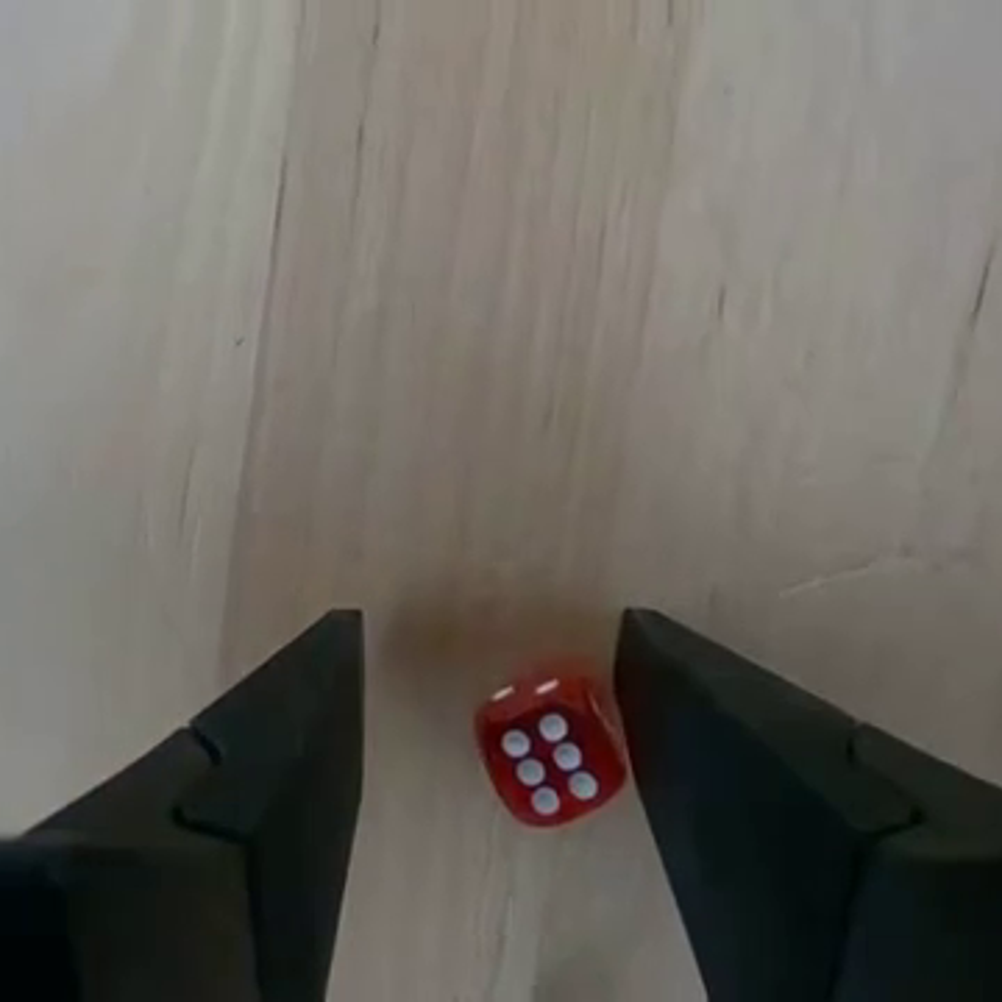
Depth to the small red die, please. Give it in centimetres. -> 10 centimetres
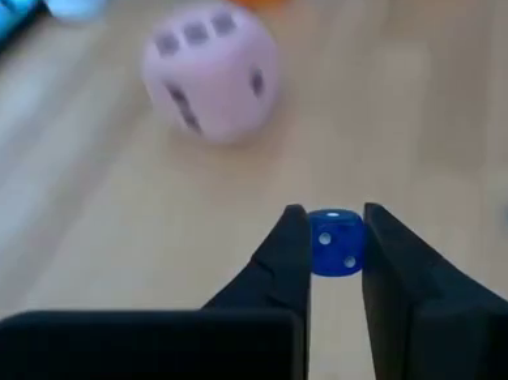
Depth to the small blue die at (334, 242), please. Give it in centimetres. -> 10 centimetres
